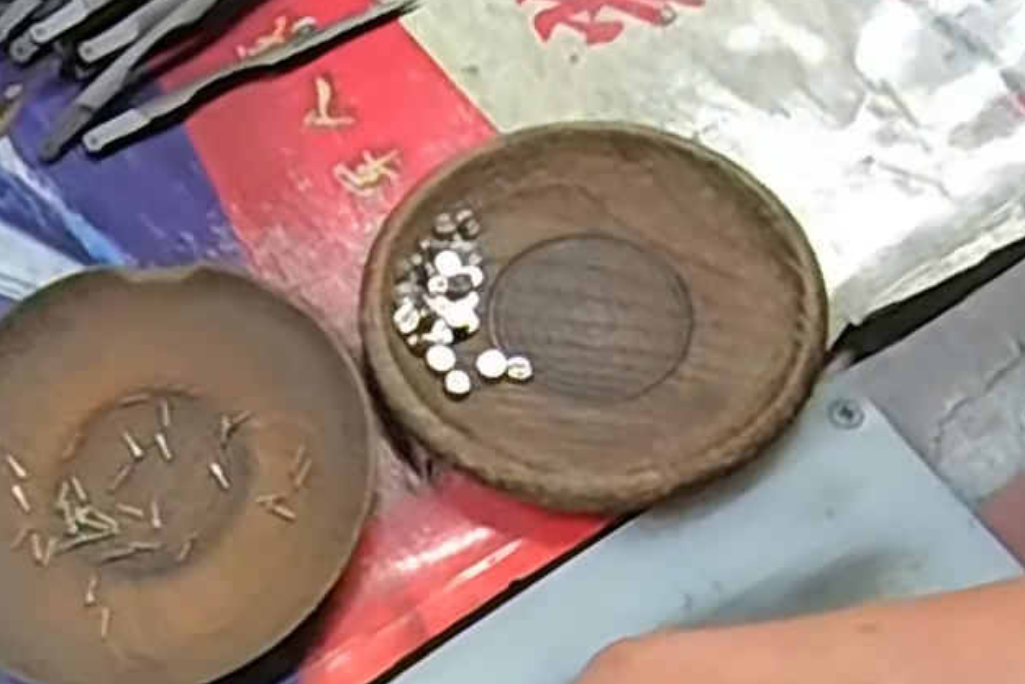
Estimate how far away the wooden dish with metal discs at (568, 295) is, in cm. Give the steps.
Edges: (360, 319), (830, 319)
Real size ≈ 12.3 cm
Size in the image = 830 - 360 = 470 px
Focal length ≈ 1310 px
Distance from the camera = focal length · real size / size in the image = 1310 · 12.3 / 470 = 34.3 cm
